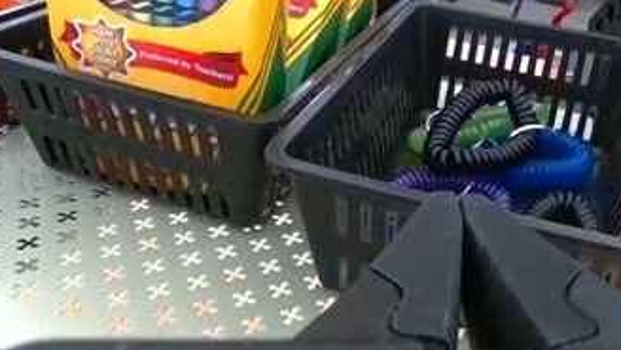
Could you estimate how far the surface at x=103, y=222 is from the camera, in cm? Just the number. 21.8
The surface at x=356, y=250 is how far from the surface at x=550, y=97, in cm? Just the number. 14.3
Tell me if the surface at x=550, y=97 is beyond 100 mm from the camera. Yes
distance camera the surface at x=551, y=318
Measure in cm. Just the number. 6.1
